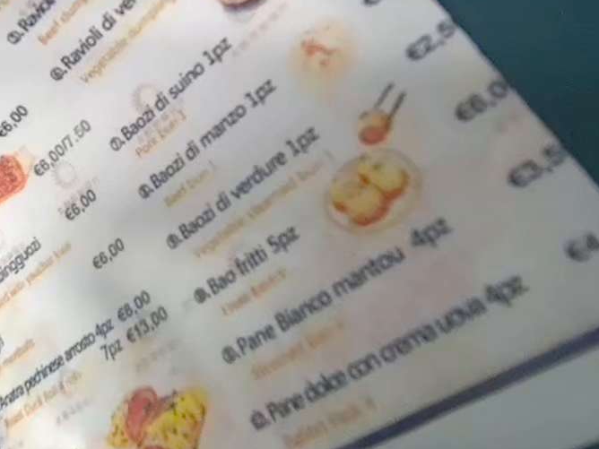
Which is further off, the spot at (578, 135) or the menu @ (90, 86)? Use a full sentence.
=> As for the spot at (578, 135) and the menu @ (90, 86), the farther away is the menu @ (90, 86).
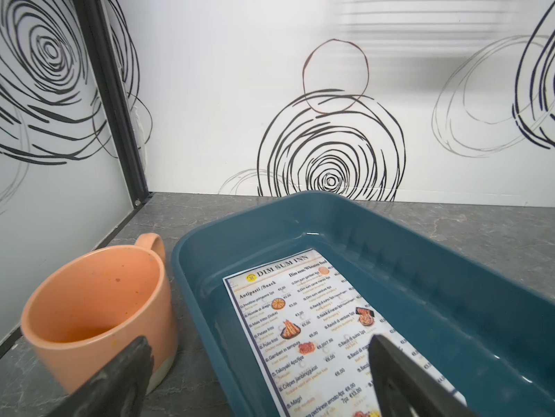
Which is further off, the orange mug @ (96, 311) or the spot at (280, 155)? Use a full sentence.
=> As for the orange mug @ (96, 311) and the spot at (280, 155), the farther away is the spot at (280, 155).
